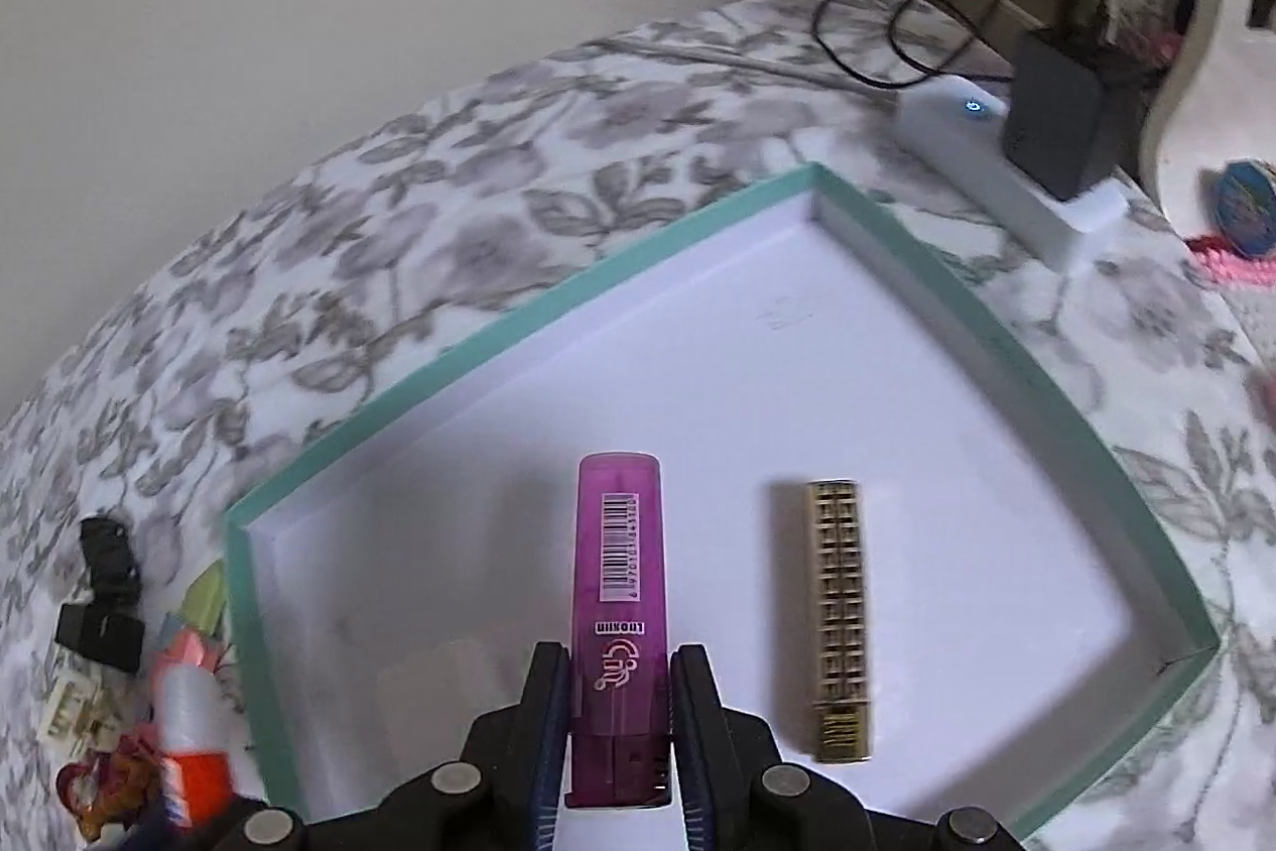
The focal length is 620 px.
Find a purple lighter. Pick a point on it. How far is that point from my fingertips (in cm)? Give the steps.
Where the fingertips would meet: at (618, 670), depth ~ 12.9 cm
Purple lighter: at (620, 596), depth ~ 12.4 cm
Forward = object depth - fingertip depth = 12.4 - 12.9 = -0.5 cm
Right of the fingertips ~ 0.0 cm
Down from the fingertips ~ -1.7 cm
Distance = sqrt(forward**2 + right**2 + down**2) = sqrt((-0.5)**2 + 0.0**2 + (-1.7)**2) = 1.8 cm
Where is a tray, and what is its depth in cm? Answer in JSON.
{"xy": [782, 341], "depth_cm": 21.7}
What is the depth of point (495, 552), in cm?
21.7
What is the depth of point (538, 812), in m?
0.076
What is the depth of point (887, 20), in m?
0.292
